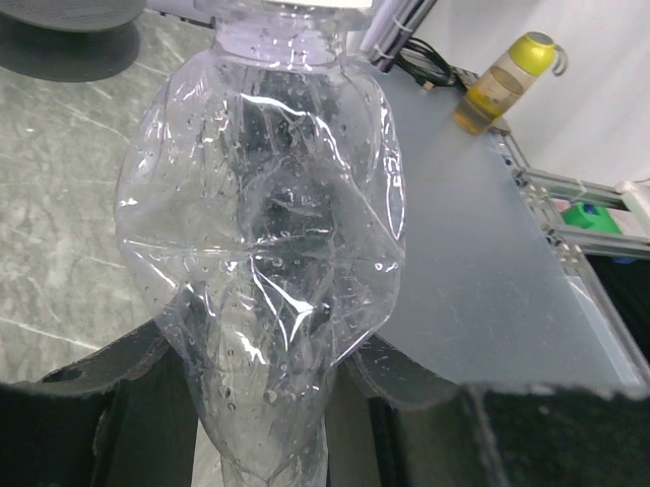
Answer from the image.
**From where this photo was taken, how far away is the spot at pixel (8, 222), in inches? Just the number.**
13.7

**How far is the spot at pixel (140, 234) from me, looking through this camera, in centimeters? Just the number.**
8.4

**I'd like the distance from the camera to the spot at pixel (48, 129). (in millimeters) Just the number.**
415

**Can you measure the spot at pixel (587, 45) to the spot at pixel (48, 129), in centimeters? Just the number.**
127.1

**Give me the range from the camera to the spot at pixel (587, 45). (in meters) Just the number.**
1.173

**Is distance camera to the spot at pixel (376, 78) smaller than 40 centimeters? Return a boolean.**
False

